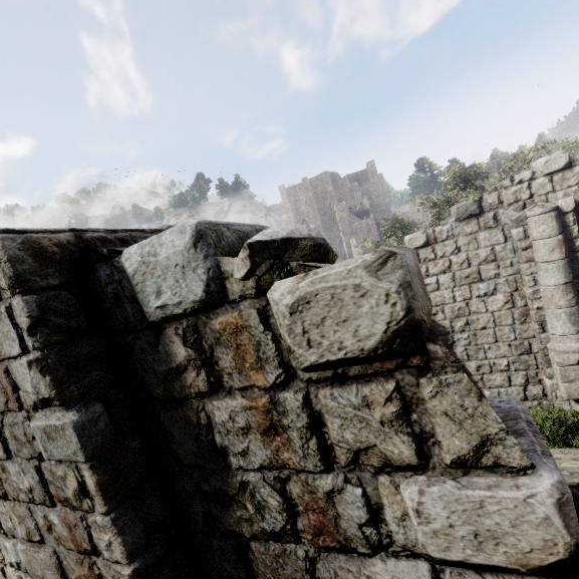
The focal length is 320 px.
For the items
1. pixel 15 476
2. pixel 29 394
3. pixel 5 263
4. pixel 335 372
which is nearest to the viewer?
pixel 335 372

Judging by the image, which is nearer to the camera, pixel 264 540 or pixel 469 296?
pixel 264 540

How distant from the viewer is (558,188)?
27.4 ft

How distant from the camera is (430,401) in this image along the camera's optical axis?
1334 millimetres

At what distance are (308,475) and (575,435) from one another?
955 centimetres

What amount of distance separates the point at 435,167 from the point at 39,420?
300 ft

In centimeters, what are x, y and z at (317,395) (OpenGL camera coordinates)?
(14, -52, -155)

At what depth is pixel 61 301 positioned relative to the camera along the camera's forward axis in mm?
1875

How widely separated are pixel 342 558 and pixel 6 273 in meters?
2.35

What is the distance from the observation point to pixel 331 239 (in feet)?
209

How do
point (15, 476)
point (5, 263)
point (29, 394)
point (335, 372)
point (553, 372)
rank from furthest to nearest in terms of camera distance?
point (553, 372), point (15, 476), point (29, 394), point (5, 263), point (335, 372)

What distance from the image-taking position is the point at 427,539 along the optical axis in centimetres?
138

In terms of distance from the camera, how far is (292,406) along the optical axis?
162 cm

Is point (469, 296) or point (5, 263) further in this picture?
point (469, 296)

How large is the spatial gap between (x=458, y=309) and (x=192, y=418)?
9.72m

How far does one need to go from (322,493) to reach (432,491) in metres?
0.57

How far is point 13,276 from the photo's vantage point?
172cm

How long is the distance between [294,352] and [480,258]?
9.60 m

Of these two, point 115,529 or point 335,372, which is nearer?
point 335,372

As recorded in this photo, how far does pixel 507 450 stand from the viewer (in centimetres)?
125

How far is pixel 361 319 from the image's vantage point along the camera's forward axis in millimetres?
1349

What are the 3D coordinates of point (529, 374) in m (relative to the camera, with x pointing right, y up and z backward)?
(7.02, -2.51, -9.30)

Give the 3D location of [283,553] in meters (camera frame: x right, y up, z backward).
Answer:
(-0.04, -1.55, -1.83)
